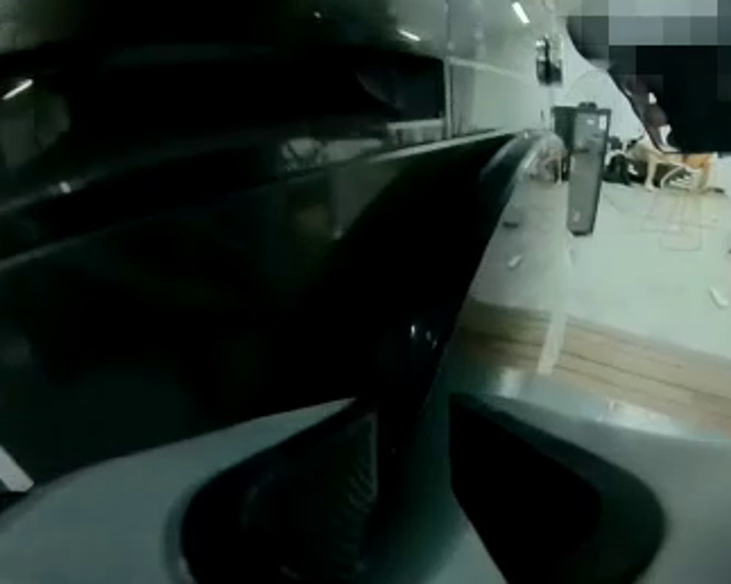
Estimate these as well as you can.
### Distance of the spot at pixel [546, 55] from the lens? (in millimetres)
around 284 mm

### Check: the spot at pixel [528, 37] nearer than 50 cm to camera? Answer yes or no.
yes

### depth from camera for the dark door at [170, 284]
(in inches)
around 3.7 in

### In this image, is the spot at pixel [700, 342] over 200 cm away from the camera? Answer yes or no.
no

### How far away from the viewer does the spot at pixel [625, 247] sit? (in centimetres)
around 211.3 cm

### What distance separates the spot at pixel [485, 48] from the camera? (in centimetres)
around 17.2 cm

